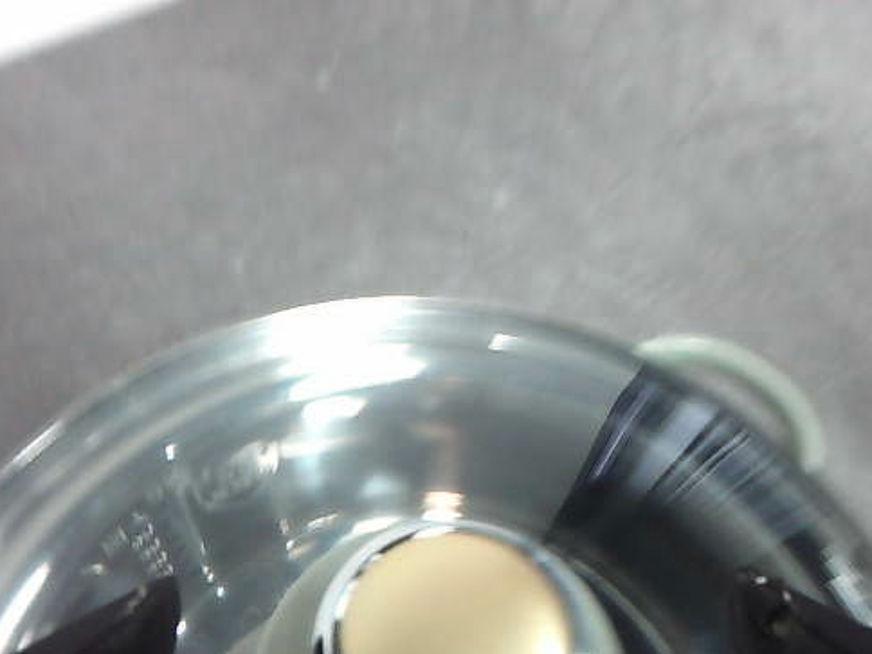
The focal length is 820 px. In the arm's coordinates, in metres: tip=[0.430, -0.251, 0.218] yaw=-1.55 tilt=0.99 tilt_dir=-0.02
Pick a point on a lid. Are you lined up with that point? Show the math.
Lid: pixel (555, 512)
Spot straight below the gripper: (453, 628)
Error right in the picture ≈ 0.037 m
Error up in the picture ≈ 0.077 m
Picture right, in the arm's axes = (cos(yaw), sin(yaw)) = (cos(-1.55), sin(-1.55)) = (0.021, -1.000)
Picture up, in the arm's axes = (-sin(yaw), cos(yaw)) = (1.000, 0.021)
Move = error right × picture right + error up × picture up = 0.037 × (0.021, -1.000) + 0.077 × (1.000, 0.021) = (0.078, -0.035) m
New position = tip + move = (0.430, -0.251) + (0.078, -0.035) = (0.508, -0.286) m
Length of the move = √(0.078² + (-0.035)²) = 0.085 m
Lined up (within 0.02 m)? 0.085 ≥ 0.02, so no
